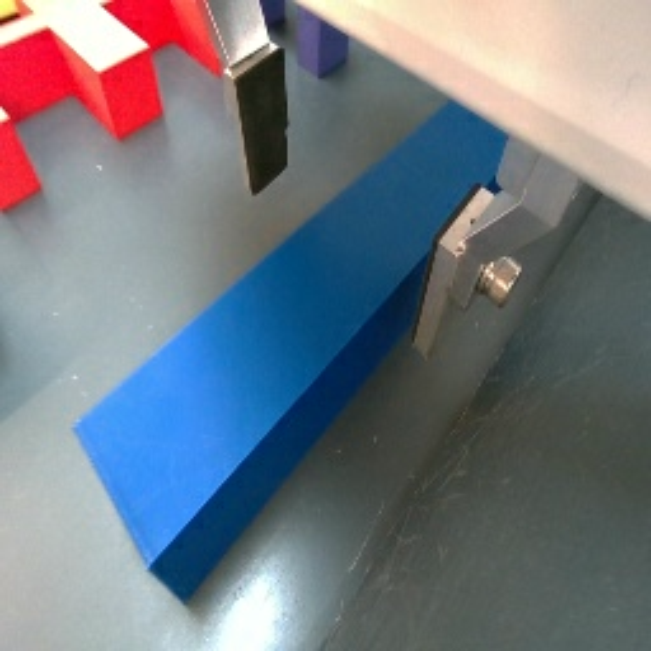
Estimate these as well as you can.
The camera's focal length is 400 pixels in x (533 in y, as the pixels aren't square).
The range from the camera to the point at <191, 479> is 10.0 cm.
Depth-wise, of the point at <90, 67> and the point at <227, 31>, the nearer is the point at <227, 31>.
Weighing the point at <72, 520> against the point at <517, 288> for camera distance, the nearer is the point at <72, 520>.
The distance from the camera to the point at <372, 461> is 14.2 cm.
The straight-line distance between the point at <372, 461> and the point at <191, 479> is 6.7 cm.
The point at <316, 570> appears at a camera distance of 12.5 cm.
